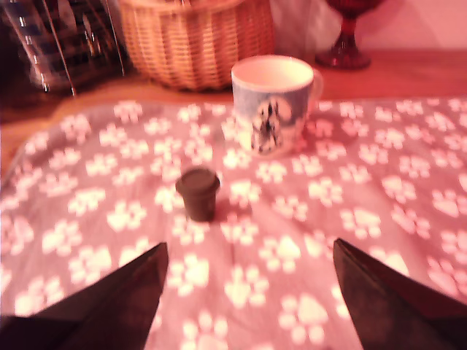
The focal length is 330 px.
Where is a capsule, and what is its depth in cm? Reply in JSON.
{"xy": [198, 192], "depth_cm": 25.6}
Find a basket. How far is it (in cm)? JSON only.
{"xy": [193, 40], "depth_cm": 42.3}
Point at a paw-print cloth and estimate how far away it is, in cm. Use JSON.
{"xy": [306, 241], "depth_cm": 26.6}
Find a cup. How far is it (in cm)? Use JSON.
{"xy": [273, 102], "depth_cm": 31.2}
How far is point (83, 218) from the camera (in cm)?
29.2
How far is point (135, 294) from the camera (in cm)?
9.9
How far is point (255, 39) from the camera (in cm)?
44.7
